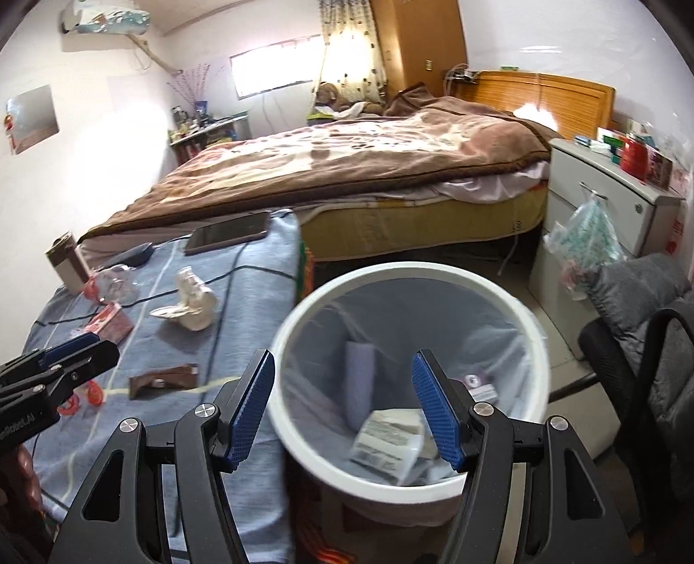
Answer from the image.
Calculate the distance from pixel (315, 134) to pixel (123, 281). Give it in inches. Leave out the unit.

59.0

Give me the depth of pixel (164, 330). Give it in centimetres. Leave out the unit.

27.8

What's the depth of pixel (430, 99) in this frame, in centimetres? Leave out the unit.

162.5

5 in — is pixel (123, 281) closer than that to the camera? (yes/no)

No

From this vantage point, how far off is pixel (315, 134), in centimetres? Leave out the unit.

151.0

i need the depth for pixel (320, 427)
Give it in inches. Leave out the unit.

9.3

